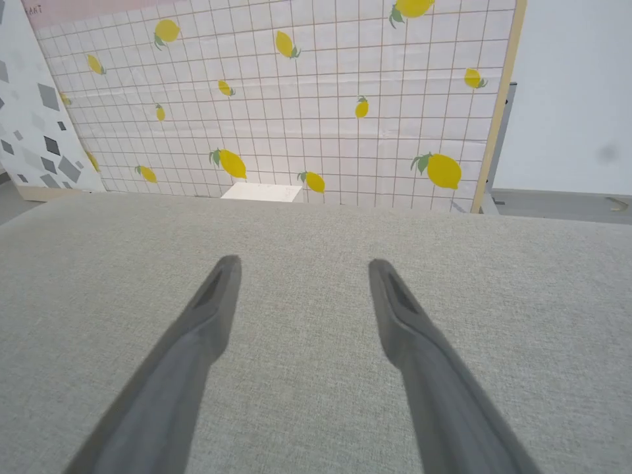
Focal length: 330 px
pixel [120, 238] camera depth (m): 0.354
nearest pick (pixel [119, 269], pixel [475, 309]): pixel [475, 309]
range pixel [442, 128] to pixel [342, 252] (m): 0.605
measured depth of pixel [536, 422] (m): 0.173
